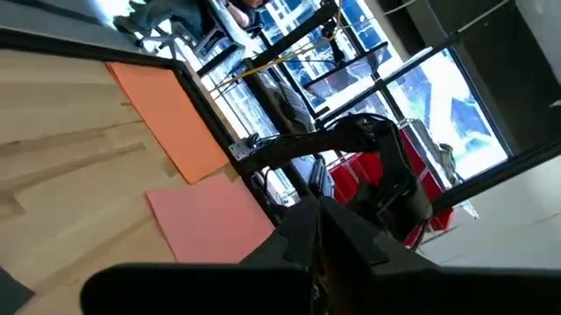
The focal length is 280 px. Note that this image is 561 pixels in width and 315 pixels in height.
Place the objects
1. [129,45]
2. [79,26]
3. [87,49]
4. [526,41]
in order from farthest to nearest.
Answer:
[526,41]
[129,45]
[79,26]
[87,49]

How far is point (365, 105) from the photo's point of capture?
3.203 m

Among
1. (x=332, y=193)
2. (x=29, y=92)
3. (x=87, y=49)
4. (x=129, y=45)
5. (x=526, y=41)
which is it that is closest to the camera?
(x=29, y=92)

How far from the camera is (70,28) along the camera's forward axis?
6.057 ft

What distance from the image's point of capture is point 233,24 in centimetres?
210.0

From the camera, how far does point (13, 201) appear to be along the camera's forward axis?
12.44 inches

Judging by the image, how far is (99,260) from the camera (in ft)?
1.192

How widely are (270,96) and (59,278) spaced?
0.964 metres

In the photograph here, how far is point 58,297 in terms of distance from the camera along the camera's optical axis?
30.5cm

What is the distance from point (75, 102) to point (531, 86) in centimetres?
370.0

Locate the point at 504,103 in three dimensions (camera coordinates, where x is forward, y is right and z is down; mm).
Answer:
(2858, 2254, -578)

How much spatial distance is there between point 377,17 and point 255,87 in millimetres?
2397

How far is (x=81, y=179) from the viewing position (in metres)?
0.400

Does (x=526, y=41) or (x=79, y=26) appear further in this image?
(x=526, y=41)

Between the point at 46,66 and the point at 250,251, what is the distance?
52.7cm

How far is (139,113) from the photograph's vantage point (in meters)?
0.590

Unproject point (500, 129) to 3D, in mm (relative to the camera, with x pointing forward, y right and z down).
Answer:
(2893, 2236, -314)

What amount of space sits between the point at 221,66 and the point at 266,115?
1273 millimetres

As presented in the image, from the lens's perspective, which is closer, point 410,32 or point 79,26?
point 79,26

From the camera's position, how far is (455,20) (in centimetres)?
284.2

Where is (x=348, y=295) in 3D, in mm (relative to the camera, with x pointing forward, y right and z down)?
(70, 16, 33)

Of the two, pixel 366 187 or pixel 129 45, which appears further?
pixel 129 45

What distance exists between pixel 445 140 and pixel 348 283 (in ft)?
11.521
